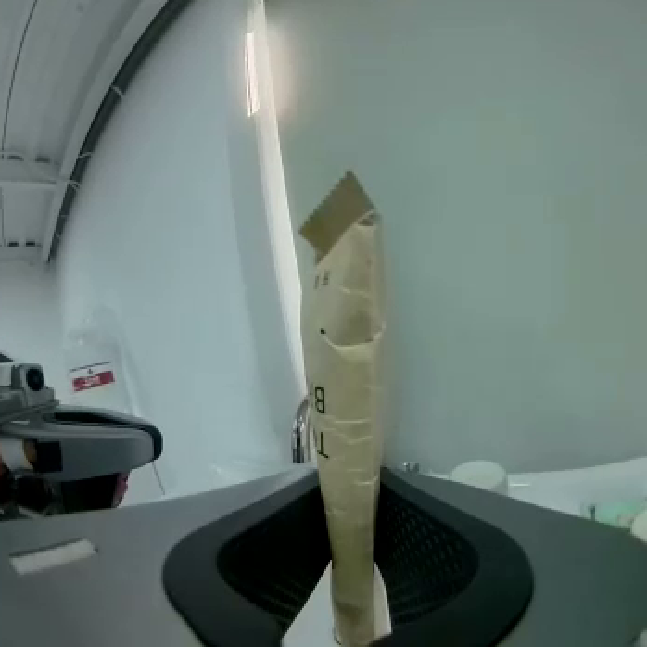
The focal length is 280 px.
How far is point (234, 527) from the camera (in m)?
0.062
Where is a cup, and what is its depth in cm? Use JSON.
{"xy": [473, 473], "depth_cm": 35.8}
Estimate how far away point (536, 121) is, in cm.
41.8
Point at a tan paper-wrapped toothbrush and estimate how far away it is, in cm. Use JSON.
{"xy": [342, 367], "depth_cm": 7.4}
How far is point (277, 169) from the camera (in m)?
0.703
